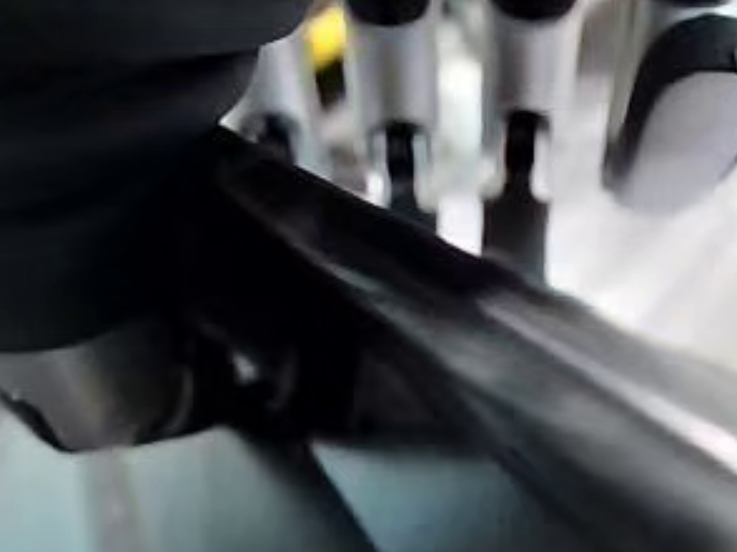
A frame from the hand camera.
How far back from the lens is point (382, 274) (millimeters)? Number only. 65
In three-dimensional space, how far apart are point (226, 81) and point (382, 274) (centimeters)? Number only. 2.4
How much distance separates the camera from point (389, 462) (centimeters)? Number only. 6.9
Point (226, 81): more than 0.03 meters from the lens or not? yes
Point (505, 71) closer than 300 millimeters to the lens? yes
